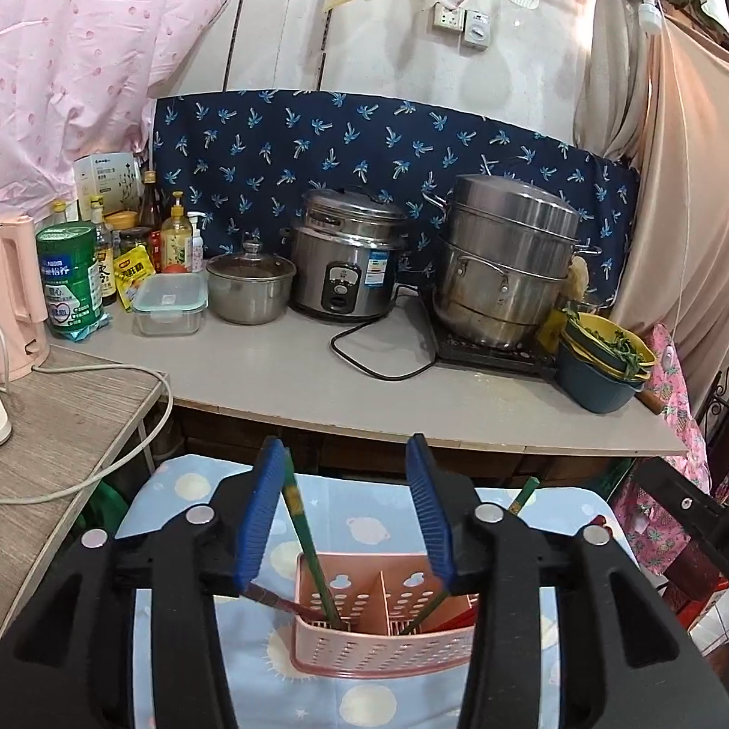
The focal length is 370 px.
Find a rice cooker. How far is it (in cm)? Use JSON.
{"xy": [347, 238], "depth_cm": 69.8}
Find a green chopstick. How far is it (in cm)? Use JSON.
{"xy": [310, 546], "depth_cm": 20.1}
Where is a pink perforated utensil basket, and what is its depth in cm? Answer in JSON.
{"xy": [373, 644], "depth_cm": 18.2}
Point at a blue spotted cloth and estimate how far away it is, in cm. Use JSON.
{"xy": [353, 517], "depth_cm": 41.2}
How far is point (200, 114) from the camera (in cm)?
81.8
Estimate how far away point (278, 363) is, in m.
0.628
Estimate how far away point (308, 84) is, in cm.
85.9
